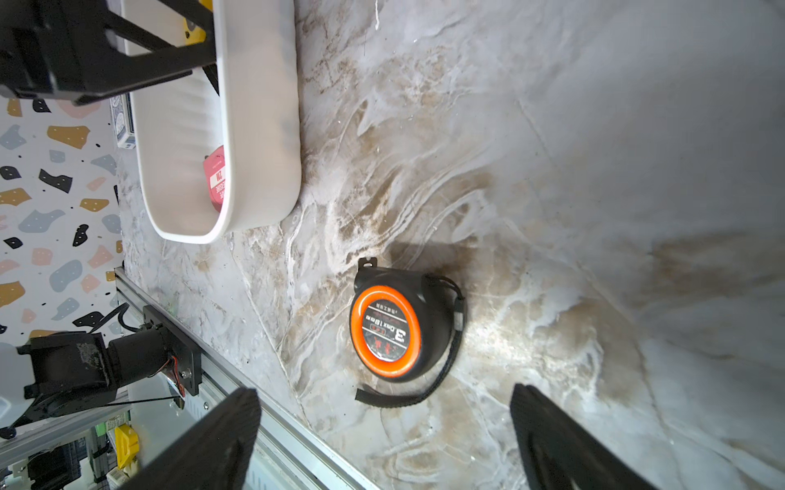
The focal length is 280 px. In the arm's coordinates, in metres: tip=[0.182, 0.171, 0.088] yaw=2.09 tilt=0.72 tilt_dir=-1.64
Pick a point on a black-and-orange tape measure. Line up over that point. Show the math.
Black-and-orange tape measure: at (395, 331)
Spot straight below the gripper: (462, 333)
Gap right in the image: about -0.024 m
Gap up in the image: about 0.004 m
Image right, in the arm's axes = (cos(yaw), sin(yaw)) = (cos(2.09), sin(2.09)) = (-0.496, 0.868)
Image up, in the arm's axes = (-sin(yaw), cos(yaw)) = (-0.868, -0.496)
Move = gap right * image right + gap up * image up = -0.024 * (-0.496, 0.868) + 0.004 * (-0.868, -0.496) = (0.008, -0.023) m
Target = tip + move = (0.182, 0.171) + (0.008, -0.023) = (0.190, 0.148) m
Distance to move = sqrt(0.008^2 + (-0.023)^2) = 0.024 m
Lined up before the move (within 0.02 m)? 0.024 >= 0.02, so no
